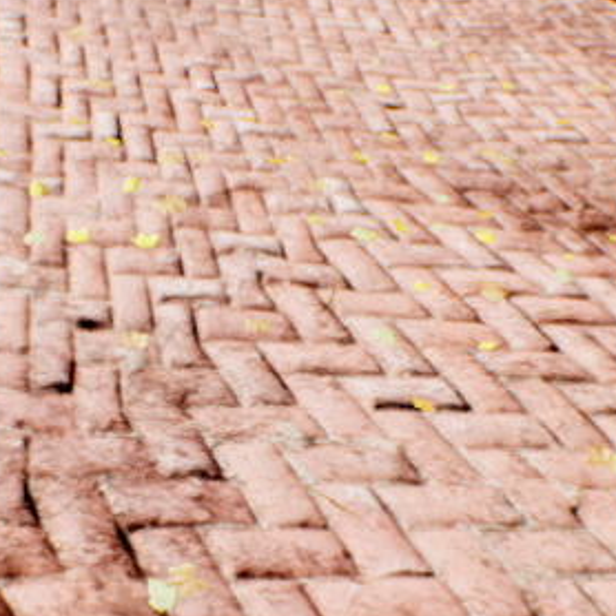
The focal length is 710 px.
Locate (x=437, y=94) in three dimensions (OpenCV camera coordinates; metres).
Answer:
(0.74, -1.23, 4.60)

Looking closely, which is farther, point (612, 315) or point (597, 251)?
point (597, 251)

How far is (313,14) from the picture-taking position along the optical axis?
5.45 metres

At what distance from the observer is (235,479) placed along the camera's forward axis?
2.12m

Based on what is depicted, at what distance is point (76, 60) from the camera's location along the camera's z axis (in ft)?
14.1

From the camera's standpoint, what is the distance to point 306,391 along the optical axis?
8.10 ft

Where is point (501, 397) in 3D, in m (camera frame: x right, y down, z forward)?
(0.69, 0.34, 2.65)

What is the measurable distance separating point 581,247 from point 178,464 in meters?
2.31

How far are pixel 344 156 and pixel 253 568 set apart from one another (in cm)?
243

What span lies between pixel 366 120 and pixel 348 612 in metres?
2.95

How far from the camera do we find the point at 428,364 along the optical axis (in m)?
2.71

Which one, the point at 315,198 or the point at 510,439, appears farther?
the point at 315,198

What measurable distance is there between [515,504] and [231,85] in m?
2.99

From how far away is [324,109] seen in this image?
4.21 m

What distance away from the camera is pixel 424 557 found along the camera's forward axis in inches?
81.0

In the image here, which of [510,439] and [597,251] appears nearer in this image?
[510,439]

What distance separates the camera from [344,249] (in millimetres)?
3157

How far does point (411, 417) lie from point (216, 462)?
72 centimetres

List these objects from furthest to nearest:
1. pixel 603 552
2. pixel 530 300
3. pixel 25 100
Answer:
1. pixel 25 100
2. pixel 530 300
3. pixel 603 552

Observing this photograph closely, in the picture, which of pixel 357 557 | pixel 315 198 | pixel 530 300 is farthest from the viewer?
pixel 315 198

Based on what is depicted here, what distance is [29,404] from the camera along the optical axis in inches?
85.6

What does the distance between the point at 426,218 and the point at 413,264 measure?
391 millimetres

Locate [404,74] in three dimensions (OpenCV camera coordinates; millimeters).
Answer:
(559, -1407, 4778)
